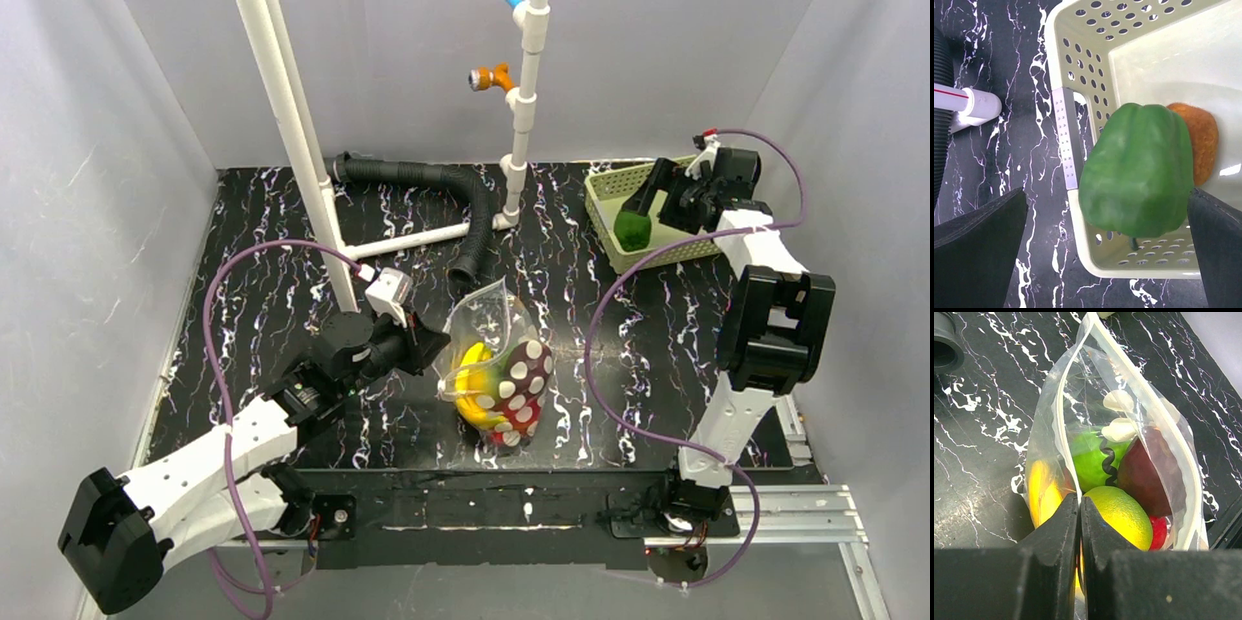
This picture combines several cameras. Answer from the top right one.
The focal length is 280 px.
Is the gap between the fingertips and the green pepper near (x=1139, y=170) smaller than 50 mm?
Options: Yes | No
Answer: Yes
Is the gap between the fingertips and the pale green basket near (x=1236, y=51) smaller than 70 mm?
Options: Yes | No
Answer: No
